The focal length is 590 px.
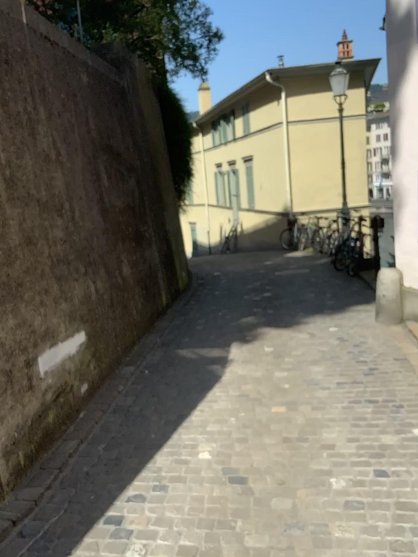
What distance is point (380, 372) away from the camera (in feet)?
14.9

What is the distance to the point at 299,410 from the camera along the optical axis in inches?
153

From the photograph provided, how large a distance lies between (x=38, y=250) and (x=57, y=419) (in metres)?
1.08

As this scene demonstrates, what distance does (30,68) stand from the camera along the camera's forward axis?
424 cm

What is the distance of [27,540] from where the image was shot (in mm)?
2488

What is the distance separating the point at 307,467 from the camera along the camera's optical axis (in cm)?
304

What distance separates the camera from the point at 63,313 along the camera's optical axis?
13.4 feet

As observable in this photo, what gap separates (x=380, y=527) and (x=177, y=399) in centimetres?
202

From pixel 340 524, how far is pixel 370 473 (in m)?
0.51

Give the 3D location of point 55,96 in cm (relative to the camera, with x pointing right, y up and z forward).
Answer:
(-126, 149, 474)

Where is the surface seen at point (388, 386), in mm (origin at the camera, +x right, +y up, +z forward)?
(1282, -769, 4221)

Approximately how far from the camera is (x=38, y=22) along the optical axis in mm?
4644

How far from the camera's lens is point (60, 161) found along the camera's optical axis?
455cm

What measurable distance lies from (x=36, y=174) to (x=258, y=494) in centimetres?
250

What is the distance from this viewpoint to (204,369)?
4.93 m

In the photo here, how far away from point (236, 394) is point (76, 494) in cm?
164

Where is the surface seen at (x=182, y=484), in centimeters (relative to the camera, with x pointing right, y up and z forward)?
(-13, -102, 293)
